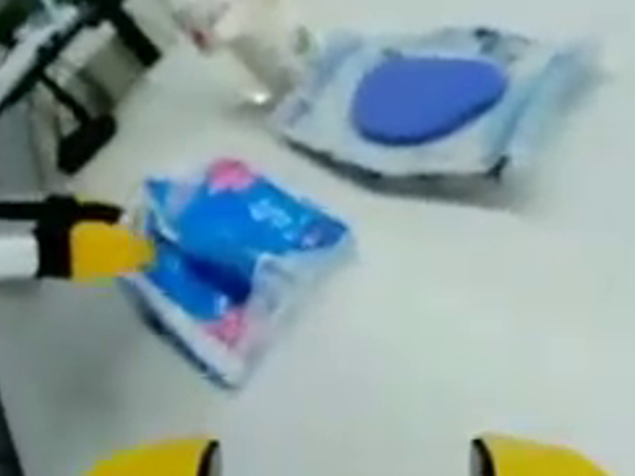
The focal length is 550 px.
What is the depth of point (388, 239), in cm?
28.1
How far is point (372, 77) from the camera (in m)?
0.365
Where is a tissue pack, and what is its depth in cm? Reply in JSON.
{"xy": [236, 249], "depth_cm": 29.0}
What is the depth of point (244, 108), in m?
0.476
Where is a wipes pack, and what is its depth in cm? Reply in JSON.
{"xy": [427, 100], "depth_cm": 31.6}
